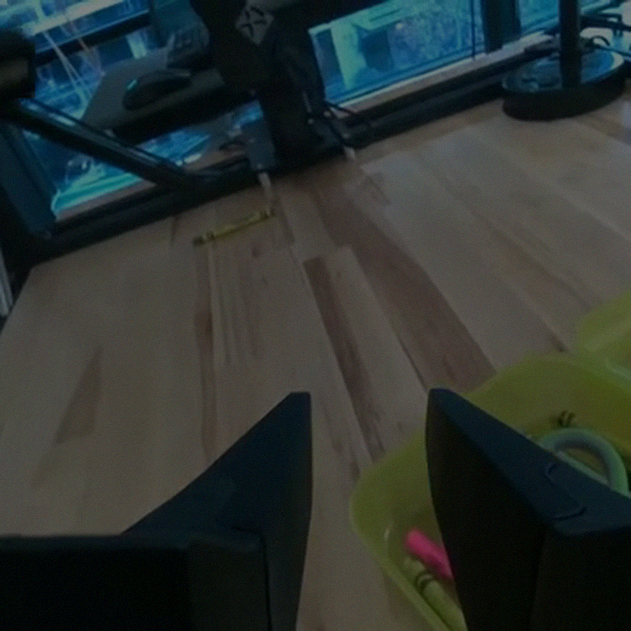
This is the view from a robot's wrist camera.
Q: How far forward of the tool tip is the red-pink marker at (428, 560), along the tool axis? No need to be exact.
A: 10 centimeters
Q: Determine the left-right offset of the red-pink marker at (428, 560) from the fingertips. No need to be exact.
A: Right 4 centimeters
